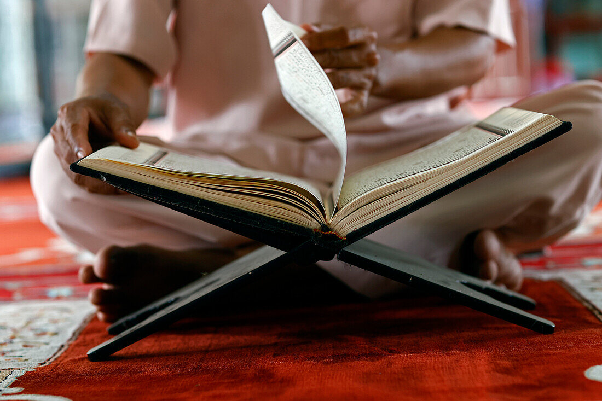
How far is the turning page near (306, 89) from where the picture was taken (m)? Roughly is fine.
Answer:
Maybe 0.59 meters.
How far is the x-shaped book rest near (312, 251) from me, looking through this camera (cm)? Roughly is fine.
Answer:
Close to 53 centimeters.
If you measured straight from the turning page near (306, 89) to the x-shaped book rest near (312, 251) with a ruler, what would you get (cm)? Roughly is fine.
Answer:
Roughly 12 centimeters.
